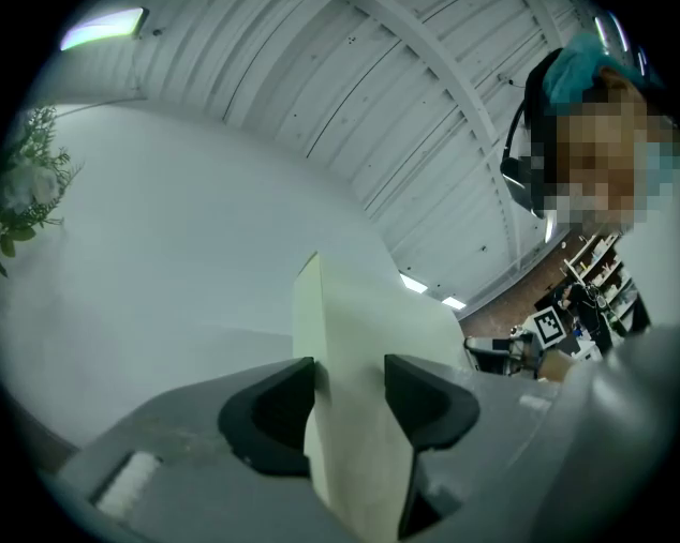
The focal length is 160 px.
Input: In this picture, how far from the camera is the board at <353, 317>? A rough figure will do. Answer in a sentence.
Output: The distance between the camera and the board at <353, 317> comes out to 0.13 m.
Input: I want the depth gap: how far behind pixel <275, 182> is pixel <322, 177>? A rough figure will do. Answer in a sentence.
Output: Pixel <322, 177> sits deeper in the scene than pixel <275, 182>, by 0.43 m.
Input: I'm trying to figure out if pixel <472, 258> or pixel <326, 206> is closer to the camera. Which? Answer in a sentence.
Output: The nearer to the camera, of pixel <472, 258> and pixel <326, 206>, is pixel <326, 206>.
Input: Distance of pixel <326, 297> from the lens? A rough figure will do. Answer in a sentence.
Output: In this image, the depth of pixel <326, 297> is roughly 0.13 m.
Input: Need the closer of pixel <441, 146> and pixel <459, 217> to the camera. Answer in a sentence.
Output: Between pixel <459, 217> and pixel <441, 146>, the nearer to the camera turns out to be pixel <441, 146>.
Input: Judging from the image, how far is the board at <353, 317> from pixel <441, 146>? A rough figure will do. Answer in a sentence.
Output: A straight line from the board at <353, 317> to pixel <441, 146> would be 1.86 m long.
